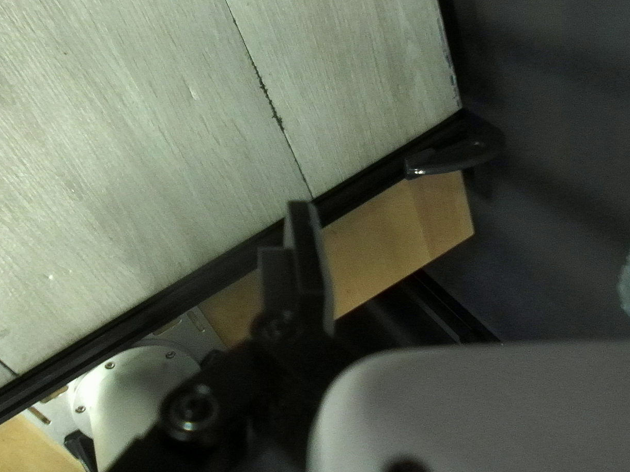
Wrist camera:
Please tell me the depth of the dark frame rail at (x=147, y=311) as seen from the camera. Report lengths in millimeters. 484 millimeters.
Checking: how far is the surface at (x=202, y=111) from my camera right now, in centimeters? 42.3 centimeters.
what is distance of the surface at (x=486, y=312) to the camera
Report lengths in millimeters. 809 millimeters.
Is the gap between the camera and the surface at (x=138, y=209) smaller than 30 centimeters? Nope.
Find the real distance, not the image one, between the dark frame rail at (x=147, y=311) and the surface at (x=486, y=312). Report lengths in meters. 0.504 meters.
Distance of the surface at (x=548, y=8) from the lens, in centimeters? 46.1 centimeters.
